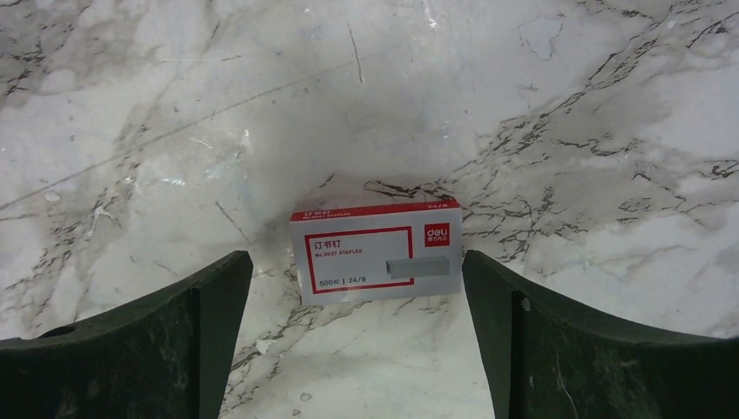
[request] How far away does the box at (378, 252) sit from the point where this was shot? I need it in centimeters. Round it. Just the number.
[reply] 16
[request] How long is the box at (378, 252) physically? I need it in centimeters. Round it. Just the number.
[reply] 7
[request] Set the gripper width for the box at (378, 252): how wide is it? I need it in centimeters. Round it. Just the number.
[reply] 4
